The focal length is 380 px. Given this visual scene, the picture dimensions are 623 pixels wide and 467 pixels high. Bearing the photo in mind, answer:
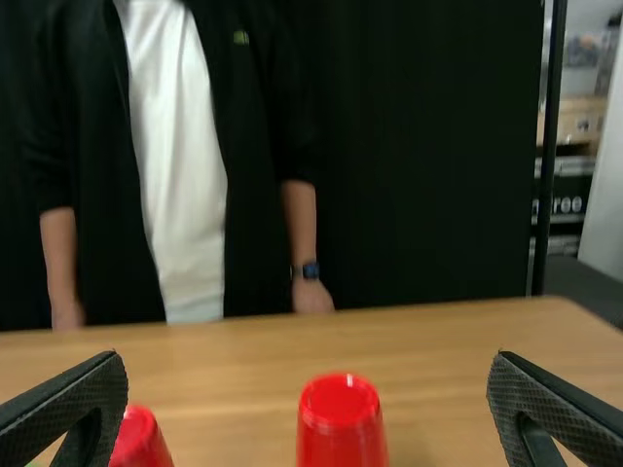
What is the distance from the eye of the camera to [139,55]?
1.971ft

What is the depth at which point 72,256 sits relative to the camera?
2.347 feet

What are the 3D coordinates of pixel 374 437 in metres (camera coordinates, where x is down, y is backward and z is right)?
(0.150, -0.279, 0.051)

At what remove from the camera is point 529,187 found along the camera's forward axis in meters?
0.95

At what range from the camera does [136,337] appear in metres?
0.63

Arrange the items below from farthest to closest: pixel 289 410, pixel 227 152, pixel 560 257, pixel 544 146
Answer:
1. pixel 560 257
2. pixel 544 146
3. pixel 227 152
4. pixel 289 410

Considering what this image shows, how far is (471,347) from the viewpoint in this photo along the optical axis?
1.757 ft

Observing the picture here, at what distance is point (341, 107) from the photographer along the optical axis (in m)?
0.83

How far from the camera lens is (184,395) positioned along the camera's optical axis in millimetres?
479

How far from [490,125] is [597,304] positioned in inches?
38.83

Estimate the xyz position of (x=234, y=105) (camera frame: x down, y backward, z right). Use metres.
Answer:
(-0.220, -0.638, -0.120)

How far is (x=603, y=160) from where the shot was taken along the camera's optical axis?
1.84 metres

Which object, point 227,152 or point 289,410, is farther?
point 227,152

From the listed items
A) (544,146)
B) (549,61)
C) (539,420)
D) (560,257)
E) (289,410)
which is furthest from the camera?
(560,257)

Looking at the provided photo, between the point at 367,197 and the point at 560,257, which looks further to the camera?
the point at 560,257

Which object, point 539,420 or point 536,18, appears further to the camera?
point 536,18

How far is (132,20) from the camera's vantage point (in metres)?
0.59

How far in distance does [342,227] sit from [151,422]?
26.32 inches

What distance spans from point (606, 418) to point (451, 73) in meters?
0.94

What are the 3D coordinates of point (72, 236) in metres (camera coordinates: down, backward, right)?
(0.003, -0.713, -0.442)

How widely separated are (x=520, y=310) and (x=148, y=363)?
1.967ft

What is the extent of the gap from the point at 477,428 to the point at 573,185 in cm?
200.2

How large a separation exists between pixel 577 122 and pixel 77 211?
89.40 inches
